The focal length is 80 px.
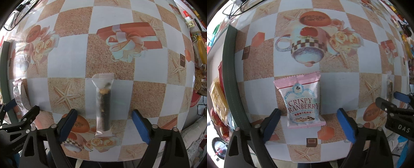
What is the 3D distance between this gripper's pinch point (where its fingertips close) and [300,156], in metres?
0.122

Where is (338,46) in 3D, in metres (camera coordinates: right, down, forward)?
(0.045, -0.064, 0.104)

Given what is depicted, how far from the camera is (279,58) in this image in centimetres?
10.6

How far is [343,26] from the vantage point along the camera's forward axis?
9.8cm

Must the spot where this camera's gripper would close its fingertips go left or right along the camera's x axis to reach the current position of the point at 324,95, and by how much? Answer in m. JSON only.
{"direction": "right", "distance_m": 0.022}

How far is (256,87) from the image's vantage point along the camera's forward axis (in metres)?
0.112

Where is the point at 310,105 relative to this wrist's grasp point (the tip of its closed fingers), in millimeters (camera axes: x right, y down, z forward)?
(2, -13, -31)

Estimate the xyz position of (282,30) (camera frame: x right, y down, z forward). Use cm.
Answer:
(-4.2, -9.4, 10.0)

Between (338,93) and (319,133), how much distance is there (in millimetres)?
77

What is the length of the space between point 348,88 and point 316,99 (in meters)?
0.054

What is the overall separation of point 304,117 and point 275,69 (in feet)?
0.263

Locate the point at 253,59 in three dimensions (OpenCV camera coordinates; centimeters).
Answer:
(-9.4, -4.9, 10.6)

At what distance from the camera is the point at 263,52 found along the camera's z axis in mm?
105

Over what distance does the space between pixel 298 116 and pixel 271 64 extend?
0.284 feet

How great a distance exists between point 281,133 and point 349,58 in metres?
0.173

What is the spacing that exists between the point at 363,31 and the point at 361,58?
0.063m

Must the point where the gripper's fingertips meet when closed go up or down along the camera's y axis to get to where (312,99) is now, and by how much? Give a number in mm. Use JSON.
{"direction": "up", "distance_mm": 21}

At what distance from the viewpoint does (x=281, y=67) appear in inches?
4.26

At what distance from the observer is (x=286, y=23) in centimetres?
9.7

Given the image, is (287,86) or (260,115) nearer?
(287,86)

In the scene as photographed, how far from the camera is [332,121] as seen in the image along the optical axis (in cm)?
12.0

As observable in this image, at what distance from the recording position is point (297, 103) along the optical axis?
9.9cm

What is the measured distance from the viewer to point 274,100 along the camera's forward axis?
0.115m
